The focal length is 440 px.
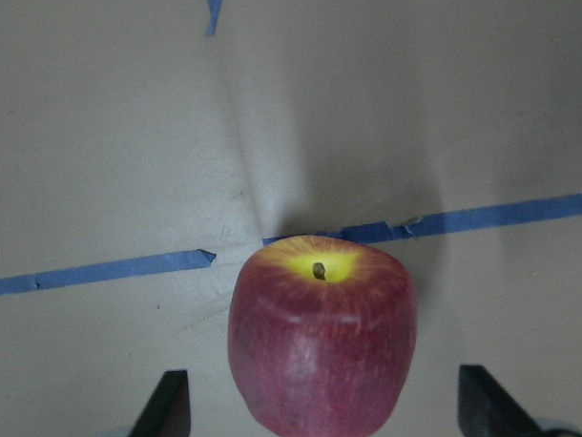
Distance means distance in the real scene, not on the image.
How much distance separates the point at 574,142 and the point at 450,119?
0.050 m

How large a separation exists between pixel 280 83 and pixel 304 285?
8.9cm

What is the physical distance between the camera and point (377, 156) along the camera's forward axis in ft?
0.632

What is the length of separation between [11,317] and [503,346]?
0.867 ft

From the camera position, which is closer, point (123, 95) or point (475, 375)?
point (475, 375)

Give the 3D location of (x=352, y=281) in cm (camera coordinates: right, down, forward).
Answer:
(2.2, 2.2, 15.6)

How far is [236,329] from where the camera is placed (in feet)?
0.526

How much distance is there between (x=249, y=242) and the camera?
215mm

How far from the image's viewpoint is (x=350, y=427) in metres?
0.151

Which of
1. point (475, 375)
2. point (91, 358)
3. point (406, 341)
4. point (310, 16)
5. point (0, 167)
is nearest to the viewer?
point (475, 375)

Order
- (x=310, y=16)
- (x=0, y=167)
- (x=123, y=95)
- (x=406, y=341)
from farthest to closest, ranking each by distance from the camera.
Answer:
(x=0, y=167) > (x=123, y=95) > (x=310, y=16) > (x=406, y=341)

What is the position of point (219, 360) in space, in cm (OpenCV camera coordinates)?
(-3.8, 7.7, 23.9)

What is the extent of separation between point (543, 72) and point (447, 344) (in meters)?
0.128

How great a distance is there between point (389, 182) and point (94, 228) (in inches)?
5.82

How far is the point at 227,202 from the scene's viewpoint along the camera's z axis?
8.26 inches

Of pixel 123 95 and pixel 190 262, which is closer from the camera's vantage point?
pixel 123 95

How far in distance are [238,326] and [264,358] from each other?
17 millimetres

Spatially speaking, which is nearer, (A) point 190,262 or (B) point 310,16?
(B) point 310,16

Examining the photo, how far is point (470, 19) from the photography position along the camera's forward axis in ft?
0.561

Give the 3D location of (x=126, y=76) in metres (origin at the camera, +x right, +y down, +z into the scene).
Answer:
(-0.074, -0.064, 0.198)

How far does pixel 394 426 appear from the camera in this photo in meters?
0.236

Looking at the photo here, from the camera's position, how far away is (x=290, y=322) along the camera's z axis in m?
0.146

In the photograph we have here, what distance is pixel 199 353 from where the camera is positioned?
24.0cm
